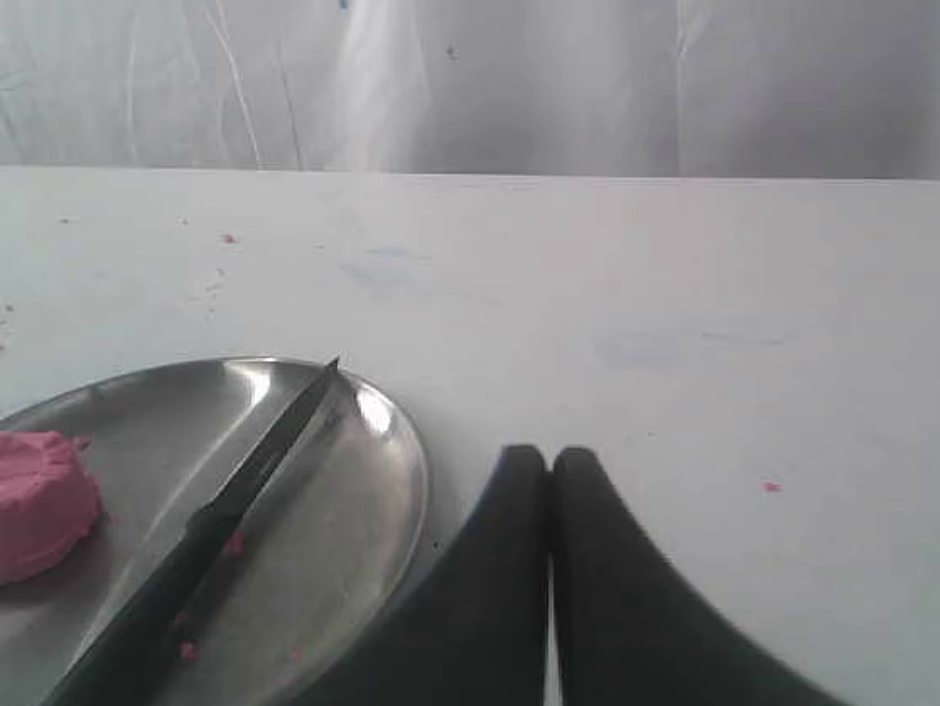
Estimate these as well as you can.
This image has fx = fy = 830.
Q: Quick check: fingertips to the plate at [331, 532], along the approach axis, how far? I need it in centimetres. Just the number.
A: 20.2
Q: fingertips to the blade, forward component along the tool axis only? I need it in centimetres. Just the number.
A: 23.7
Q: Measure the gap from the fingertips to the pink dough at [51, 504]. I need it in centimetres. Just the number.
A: 32.3
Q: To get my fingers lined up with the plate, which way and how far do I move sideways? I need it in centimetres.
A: left 8.8
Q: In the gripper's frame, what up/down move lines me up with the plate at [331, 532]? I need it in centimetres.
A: down 15.2
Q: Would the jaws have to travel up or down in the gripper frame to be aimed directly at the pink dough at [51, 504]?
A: down
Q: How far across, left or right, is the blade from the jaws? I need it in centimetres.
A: left 13.4
